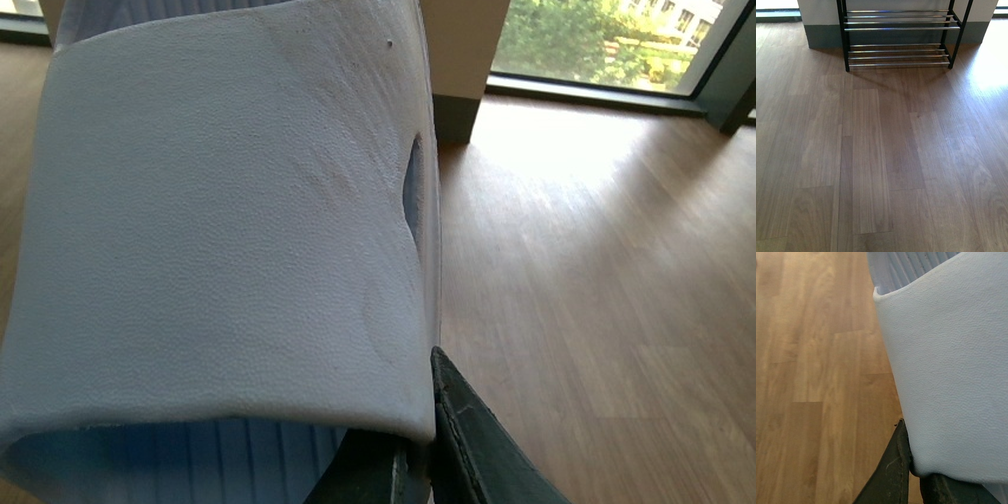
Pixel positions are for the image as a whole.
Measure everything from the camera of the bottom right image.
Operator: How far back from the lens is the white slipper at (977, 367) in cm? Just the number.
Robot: 6.0
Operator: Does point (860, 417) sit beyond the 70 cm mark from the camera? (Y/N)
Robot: N
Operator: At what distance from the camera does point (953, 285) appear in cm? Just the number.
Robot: 6.4
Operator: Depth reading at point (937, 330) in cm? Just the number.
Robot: 6.7
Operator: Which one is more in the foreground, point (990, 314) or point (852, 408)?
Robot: point (990, 314)
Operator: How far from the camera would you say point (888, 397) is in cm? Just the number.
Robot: 52.1
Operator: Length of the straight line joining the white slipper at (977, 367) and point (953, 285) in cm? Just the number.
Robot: 2.7
